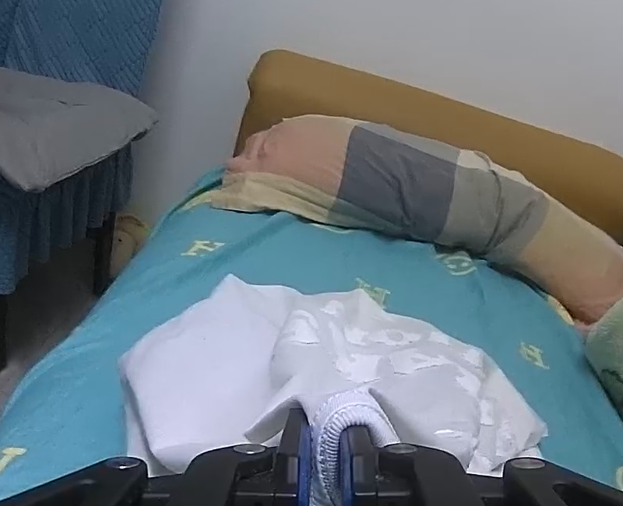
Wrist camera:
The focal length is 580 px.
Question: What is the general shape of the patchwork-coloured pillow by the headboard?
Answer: Long and roughly rectangular

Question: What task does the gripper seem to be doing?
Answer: Handling a white garment on a bed

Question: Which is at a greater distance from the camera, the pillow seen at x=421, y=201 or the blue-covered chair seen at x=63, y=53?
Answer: The blue-covered chair

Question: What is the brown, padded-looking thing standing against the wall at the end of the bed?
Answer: A headboard

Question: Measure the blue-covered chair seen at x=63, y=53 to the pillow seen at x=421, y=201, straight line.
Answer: Approx. 76.4cm

